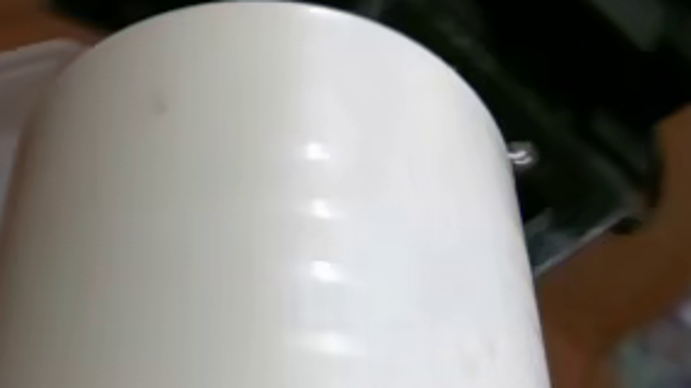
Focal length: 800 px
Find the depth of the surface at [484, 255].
About 92 mm.

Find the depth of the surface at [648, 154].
About 162 mm.

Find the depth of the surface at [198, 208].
About 79 mm.

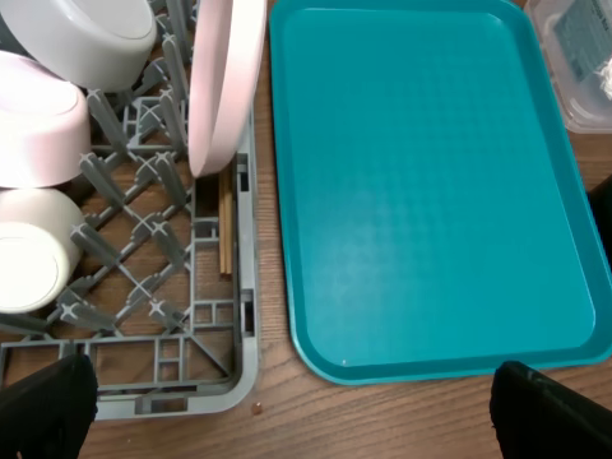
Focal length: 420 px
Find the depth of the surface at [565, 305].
About 388 mm.

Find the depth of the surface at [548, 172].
About 433 mm.

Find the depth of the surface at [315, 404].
About 335 mm.

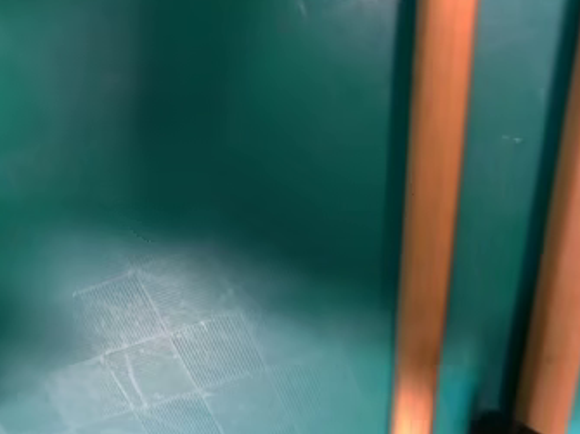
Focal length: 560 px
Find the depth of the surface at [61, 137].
About 80 mm.

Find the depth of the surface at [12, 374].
About 94 mm.

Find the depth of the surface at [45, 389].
About 96 mm.

